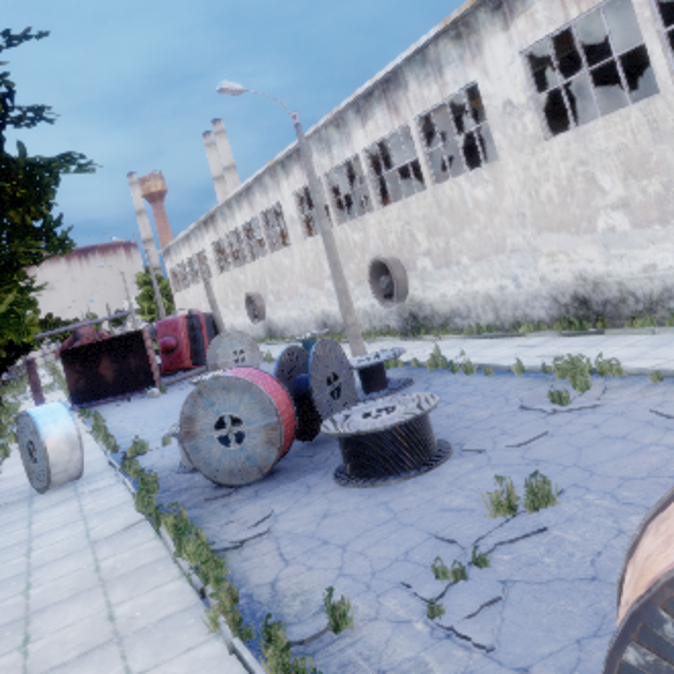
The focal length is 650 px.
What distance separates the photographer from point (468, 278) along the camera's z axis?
75.1 ft

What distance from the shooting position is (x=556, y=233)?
61.2 ft

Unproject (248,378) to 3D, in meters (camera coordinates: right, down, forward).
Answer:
(-1.67, 0.68, 12.37)

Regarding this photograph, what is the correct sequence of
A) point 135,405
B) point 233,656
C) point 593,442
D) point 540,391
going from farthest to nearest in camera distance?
point 135,405 > point 540,391 > point 593,442 > point 233,656

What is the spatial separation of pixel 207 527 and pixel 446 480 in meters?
3.83

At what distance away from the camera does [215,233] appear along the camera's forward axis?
48428mm

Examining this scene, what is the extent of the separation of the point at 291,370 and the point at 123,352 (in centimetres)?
2181

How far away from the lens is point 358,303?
3084 cm

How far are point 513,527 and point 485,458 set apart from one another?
269cm

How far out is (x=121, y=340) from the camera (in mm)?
33781

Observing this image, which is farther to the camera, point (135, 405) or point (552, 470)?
point (135, 405)

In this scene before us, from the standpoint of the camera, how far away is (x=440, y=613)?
671 cm

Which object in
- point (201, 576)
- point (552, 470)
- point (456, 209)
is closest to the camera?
point (201, 576)

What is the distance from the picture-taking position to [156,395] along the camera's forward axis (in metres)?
29.6

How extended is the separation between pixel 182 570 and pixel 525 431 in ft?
19.2

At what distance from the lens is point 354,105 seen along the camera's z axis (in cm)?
2596

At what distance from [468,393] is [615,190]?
652cm

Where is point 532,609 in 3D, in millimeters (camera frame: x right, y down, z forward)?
(1750, 2390, 6494)

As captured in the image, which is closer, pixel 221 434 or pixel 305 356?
pixel 221 434

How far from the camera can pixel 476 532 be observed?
8.23 m

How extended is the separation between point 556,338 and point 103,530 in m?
12.7

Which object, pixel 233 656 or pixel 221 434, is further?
pixel 221 434

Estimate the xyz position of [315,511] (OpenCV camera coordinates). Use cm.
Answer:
(-35, 253, 1042)
